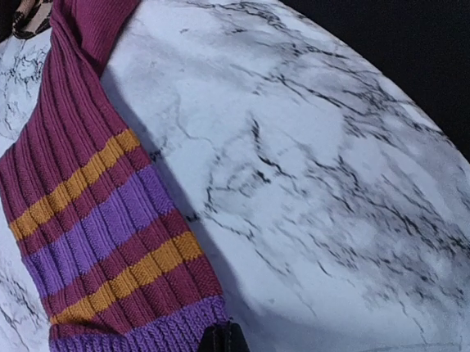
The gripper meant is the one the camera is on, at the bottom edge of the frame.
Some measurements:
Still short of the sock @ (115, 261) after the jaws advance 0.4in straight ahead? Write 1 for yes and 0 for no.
1
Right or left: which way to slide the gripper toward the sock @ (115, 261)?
left
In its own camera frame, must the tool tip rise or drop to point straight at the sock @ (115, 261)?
up
